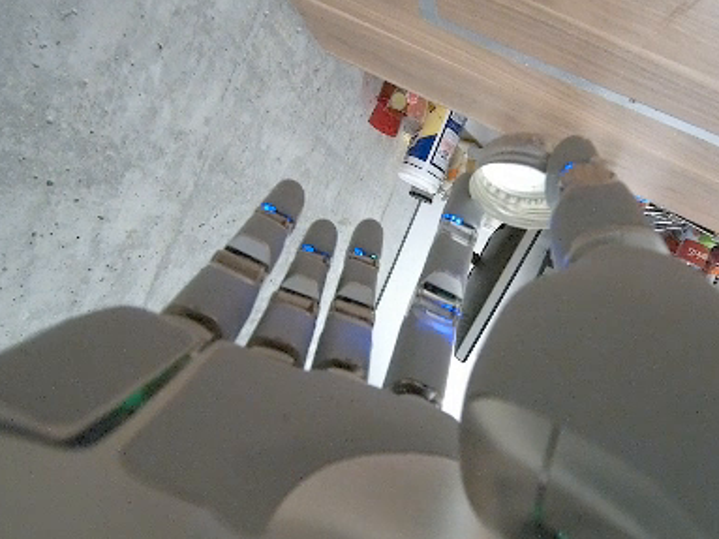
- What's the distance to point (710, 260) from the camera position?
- The camera's distance to point (710, 260) comes out to 85.7 centimeters.
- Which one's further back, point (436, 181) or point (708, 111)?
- Seen from the camera, of point (436, 181) and point (708, 111) the further one is point (436, 181).
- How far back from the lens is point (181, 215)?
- The camera's distance to point (181, 215) comes out to 61.0 centimeters.
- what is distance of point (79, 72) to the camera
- Point (79, 72) is at a depth of 40.8 centimeters.
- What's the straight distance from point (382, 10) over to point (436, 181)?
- Point (436, 181) lies at a distance from point (382, 10) of about 53.4 centimeters.
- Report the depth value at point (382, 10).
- Looking through the camera, point (382, 10) is about 48.9 centimeters away.
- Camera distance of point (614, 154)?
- Point (614, 154) appears at a camera distance of 51.9 centimeters.
